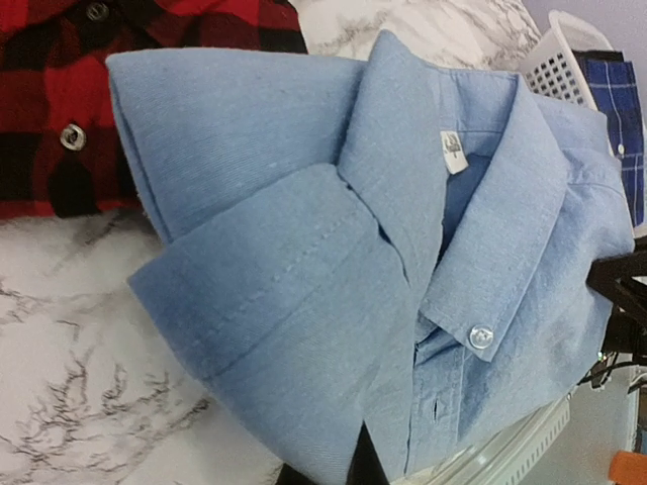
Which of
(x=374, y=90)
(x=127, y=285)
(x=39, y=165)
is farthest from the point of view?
(x=127, y=285)

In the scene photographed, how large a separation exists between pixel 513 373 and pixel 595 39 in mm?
509

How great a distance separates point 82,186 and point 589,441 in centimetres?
71.1

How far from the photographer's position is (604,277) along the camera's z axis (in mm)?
146

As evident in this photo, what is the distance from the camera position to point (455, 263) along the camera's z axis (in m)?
0.14

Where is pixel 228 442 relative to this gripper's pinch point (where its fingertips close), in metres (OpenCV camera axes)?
(-0.068, 0.075, 0.102)

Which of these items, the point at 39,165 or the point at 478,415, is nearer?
the point at 39,165

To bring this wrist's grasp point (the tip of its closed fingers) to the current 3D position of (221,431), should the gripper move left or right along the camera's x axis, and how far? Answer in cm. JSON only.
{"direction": "left", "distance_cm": 7.2}

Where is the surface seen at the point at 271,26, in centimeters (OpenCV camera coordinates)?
(-3.7, -14.1, 18.2)

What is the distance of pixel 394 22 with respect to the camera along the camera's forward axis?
0.29 meters

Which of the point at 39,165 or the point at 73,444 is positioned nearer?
the point at 39,165

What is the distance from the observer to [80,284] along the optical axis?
0.17 m

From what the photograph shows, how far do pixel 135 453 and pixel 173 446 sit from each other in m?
0.03

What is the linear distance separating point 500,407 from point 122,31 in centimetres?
29.1

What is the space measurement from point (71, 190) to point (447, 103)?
0.600 ft

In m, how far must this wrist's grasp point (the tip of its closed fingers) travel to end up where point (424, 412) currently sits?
0.08

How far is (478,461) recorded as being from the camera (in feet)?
0.93

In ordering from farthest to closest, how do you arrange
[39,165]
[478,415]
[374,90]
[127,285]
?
[127,285] > [478,415] > [39,165] > [374,90]

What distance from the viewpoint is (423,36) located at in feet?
0.99

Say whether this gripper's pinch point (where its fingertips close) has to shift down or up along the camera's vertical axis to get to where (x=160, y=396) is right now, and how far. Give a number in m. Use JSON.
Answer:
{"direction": "down", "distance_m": 0.039}

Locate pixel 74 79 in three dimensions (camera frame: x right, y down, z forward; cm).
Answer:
(-12.9, -8.6, 12.4)

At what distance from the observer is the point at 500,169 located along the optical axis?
0.448ft

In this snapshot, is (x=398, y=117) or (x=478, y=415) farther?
(x=478, y=415)

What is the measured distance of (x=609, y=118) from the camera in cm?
34.9

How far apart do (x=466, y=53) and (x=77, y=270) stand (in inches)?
16.67

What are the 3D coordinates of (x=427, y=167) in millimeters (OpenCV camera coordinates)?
(32, -27, 108)

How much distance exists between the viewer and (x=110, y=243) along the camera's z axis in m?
0.18
